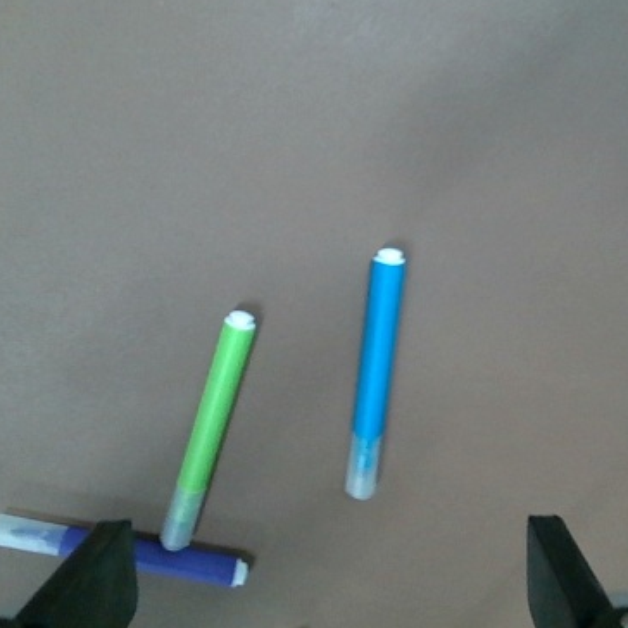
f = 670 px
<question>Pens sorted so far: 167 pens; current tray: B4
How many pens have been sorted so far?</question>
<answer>So far, 167 pens have been sorted.</answer>
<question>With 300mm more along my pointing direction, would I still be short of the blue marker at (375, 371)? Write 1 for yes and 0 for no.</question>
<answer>0</answer>
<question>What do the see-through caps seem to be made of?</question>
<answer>They seem to be made of translucent plastic.</answer>
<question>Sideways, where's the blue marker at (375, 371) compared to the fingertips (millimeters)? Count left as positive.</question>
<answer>-13</answer>
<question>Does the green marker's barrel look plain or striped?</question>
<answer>Plain</answer>
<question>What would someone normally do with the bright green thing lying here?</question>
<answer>It is a marker, normally used for drawing or colouring.</answer>
